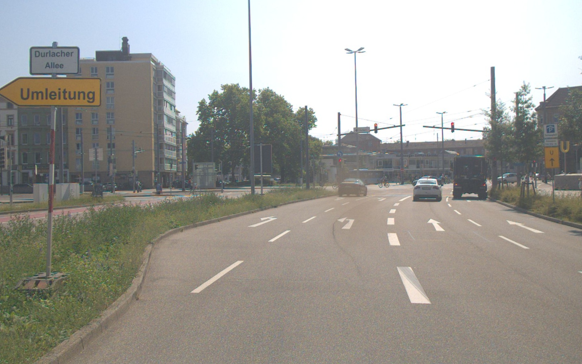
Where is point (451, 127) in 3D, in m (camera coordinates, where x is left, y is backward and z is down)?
(-14.53, -48.49, -4.70)

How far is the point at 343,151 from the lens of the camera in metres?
49.9

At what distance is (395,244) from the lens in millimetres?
12808

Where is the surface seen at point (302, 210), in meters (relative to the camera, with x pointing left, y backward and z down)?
(-0.55, -25.45, 1.28)

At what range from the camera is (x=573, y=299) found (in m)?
6.97

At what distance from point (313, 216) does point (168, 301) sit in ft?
49.2

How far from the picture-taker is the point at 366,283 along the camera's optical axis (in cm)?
793

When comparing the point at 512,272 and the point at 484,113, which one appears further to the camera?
the point at 484,113

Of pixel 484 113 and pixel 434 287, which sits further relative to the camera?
pixel 484 113

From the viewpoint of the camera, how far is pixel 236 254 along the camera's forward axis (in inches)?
430

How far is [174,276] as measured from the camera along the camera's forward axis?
27.6ft

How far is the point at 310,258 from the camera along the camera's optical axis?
34.3 ft

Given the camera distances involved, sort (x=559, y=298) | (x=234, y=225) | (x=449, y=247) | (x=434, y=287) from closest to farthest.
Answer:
1. (x=559, y=298)
2. (x=434, y=287)
3. (x=449, y=247)
4. (x=234, y=225)

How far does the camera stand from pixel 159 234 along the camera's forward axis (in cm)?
1227

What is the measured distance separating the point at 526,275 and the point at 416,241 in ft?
15.8

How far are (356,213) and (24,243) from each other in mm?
16116

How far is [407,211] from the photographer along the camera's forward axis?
2506 cm

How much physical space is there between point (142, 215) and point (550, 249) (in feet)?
35.2

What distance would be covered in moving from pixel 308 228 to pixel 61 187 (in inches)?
847

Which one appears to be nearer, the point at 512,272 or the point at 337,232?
the point at 512,272

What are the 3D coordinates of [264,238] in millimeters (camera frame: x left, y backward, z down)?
(661, -13586, 1358)

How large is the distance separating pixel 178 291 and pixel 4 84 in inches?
130

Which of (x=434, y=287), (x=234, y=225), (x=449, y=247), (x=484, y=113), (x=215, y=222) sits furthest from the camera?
(x=484, y=113)
